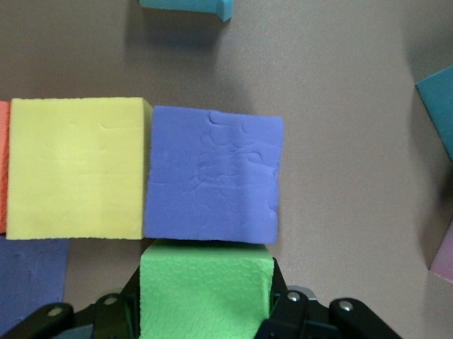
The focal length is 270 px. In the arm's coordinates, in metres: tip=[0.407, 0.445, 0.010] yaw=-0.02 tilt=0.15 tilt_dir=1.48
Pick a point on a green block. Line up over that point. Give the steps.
Green block: at (206, 289)
Going straight down, the gripper lands at: (210, 269)
Gap right in the picture: about 0.001 m
Gap up in the picture: about 0.006 m, ignoring height (the point only appears below the landing spot because of the viewpoint)
Picture right, in the arm's axes = (cos(yaw), sin(yaw)) = (cos(-0.02), sin(-0.02)) = (1.000, -0.020)
Picture up, in the arm's axes = (-sin(yaw), cos(yaw)) = (0.020, 1.000)
Move = gap right * picture right + gap up * picture up = 0.001 * (1.000, -0.020) + 0.006 * (0.020, 1.000) = (0.001, 0.006) m
Target = tip + move = (0.407, 0.445) + (0.001, 0.006) = (0.408, 0.451) m
Length of the move = sqrt(0.001^2 + 0.006^2) = 0.006 m
Lined up to begin with (within 0.02 m)? 0.006 < 0.02, so yes
